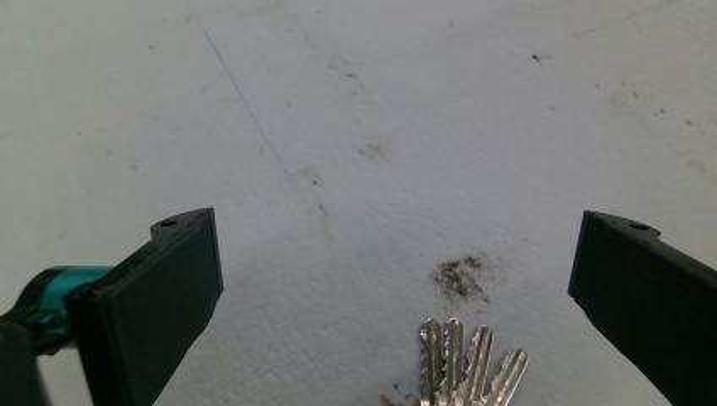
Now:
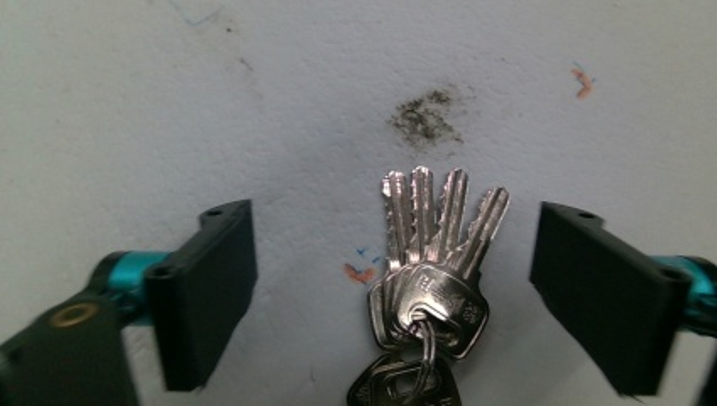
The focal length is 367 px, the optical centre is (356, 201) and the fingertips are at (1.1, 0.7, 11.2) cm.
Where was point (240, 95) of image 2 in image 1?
[316, 234]
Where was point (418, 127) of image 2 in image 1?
[454, 284]
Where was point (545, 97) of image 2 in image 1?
[560, 275]
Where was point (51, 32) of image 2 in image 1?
[183, 163]
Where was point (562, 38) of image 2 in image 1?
[574, 229]
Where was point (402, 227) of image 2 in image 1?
[434, 370]
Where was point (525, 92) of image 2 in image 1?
[543, 268]
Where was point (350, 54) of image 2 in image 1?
[405, 216]
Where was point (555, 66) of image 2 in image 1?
[568, 251]
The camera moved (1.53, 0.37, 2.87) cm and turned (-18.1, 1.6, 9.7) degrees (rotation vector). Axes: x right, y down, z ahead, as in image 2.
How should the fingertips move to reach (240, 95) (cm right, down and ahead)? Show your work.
Same point in image 1: (316, 234)
Lens distortion: small
Without the rotation = (316, 234) rotated by (18.1, -1.6, -9.7) degrees = (301, 124)
Disparity in x = 301 − 240 = 61 px
Pixels from centre = 301 − 356 = -55 px
Depth = (focal length × move right − pixels from centre × move ahead) ÷ disparity = (367 × 1.53 − (-55) × 2.87) ÷ 61 = (561.51 − (-157.85)) ÷ 61 = 719.36 ÷ 61 = 11.8 cm
Right of the camera = (x − centre x) × depth ÷ focal length = (240 − 356) × 11.8 ÷ 367 = -3.7 cm
Down from the camera = (y − centre y) × depth ÷ focal length = (95 − 201) × 11.8 ÷ 367 = -3.4 cm
Offset = (right, down, depth) − fingertips = (-3.7, -3.4, 11.8) − (1.1, 0.7, 11.2) = (-4.8, -4.1, 0.6) cm
Between the fingers? no
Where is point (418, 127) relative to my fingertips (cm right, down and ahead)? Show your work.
Same point in image 1: (454, 284)
Lens distortion: small
Without the rotation = (454, 284) rotated by (18.1, -1.6, -9.7) degrees = (444, 151)
Disparity in x = 444 − 418 = 26 px
Pixels from centre = 444 − 356 = 88 px
Depth = (focal length × move right − pixels from centre × move ahead) ÷ disparity = (367 × 1.53 − 88 × 2.87) ÷ 26 = (561.51 − 252.56) ÷ 26 = 308.95 ÷ 26 = 11.9 cm
Right of the camera = (x − centre x) × depth ÷ focal length = (418 − 356) × 11.9 ÷ 367 = 2.0 cm
Down from the camera = (y − centre y) × depth ÷ focal length = (127 − 201) × 11.9 ÷ 367 = -2.4 cm
Offset = (right, down, depth) − fingertips = (2.0, -2.4, 11.9) − (1.1, 0.7, 11.2) = (0.9, -3.1, 0.7) cm
Between the fingers? no
